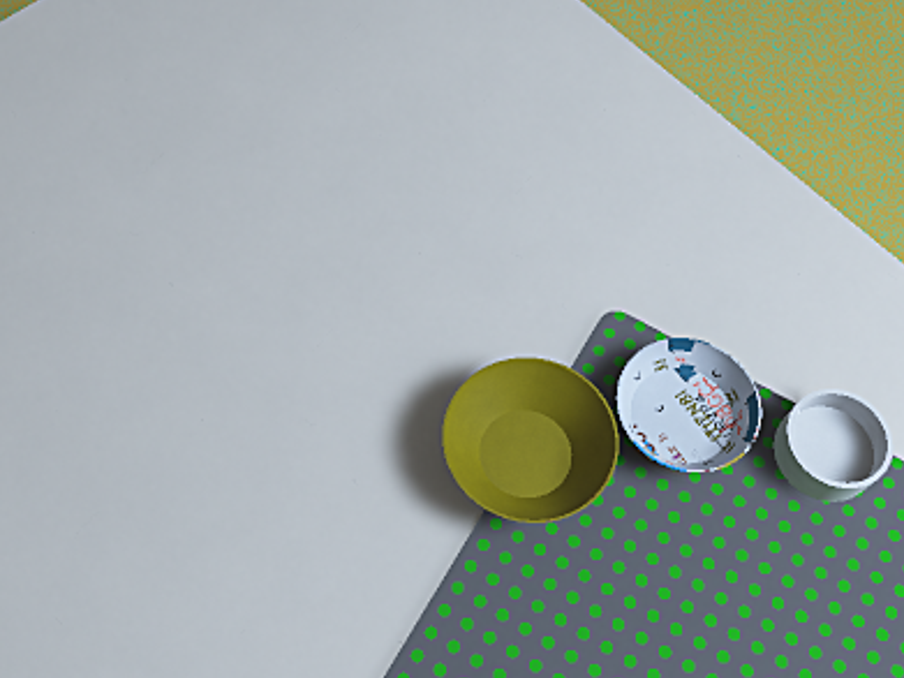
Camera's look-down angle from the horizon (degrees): 64
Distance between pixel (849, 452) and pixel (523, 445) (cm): 17.4
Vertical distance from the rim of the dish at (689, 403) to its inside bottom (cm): 1.6
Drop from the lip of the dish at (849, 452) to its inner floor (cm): 1.7
